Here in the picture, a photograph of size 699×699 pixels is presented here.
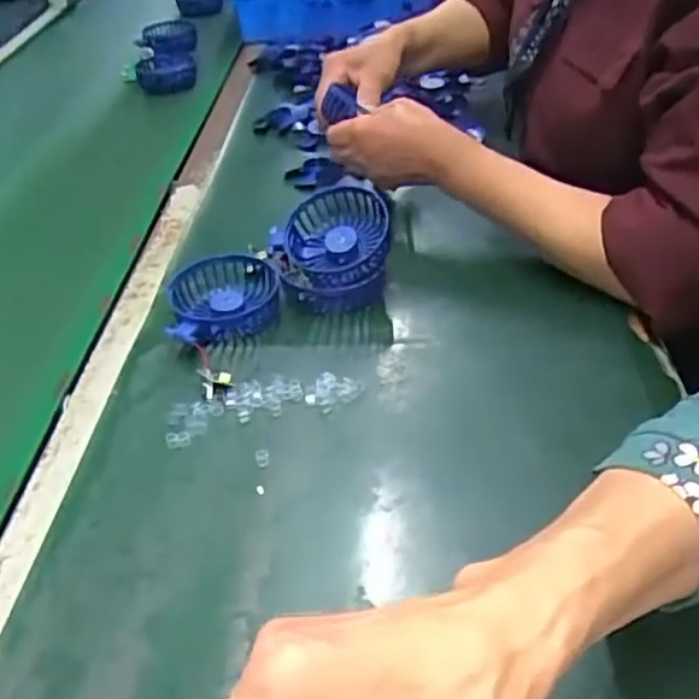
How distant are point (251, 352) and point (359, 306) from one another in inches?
3.88

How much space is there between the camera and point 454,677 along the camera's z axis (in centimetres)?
21.1

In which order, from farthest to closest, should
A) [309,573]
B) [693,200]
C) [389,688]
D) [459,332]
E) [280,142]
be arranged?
[280,142]
[459,332]
[693,200]
[309,573]
[389,688]

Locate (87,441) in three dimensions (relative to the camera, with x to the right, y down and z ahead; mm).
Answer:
(-185, 65, 514)

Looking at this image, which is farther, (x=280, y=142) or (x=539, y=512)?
(x=280, y=142)

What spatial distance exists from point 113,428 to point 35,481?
0.200ft

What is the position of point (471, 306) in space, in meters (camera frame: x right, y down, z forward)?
(0.103, -0.036, 0.620)

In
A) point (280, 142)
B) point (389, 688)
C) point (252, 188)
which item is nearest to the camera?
point (389, 688)

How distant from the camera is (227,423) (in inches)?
20.07

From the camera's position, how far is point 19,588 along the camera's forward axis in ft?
1.360

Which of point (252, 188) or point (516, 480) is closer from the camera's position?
point (516, 480)

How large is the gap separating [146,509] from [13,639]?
0.099 metres

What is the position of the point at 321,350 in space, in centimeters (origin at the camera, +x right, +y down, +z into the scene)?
(-2.2, 0.0, 56.1)

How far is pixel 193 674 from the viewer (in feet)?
1.229

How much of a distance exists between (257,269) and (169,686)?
359mm

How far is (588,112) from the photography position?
1.990ft

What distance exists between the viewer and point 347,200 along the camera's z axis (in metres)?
0.623

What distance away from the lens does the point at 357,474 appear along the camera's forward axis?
0.468 m

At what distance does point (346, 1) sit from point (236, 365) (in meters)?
0.782

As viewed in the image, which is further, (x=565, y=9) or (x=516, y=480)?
(x=565, y=9)

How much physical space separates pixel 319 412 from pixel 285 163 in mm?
414

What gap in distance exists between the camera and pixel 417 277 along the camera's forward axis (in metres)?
0.656

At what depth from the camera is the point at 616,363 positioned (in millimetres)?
543
